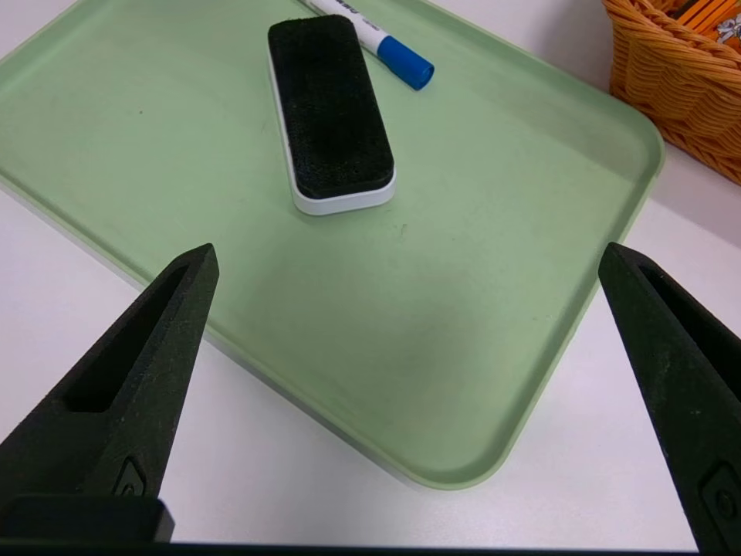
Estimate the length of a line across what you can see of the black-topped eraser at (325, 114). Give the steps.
Actual size: about 5.5 cm
Opposite edges: (281, 122), (376, 105)
Apparent size = sqrt((376 - 281)^2 + (122 - 105)^2) = 97 px
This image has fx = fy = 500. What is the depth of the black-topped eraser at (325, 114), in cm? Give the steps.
Depth = focal length * actual size / apparent size = 500 * 5.5 / 97 = 28.4 cm
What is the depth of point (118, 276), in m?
0.280
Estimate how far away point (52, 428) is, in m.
0.068
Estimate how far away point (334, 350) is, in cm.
26.6
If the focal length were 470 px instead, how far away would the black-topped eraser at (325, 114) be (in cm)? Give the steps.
Depth = focal length * actual size / apparent size = 470 * 5.5 / 97 = 26.6 cm
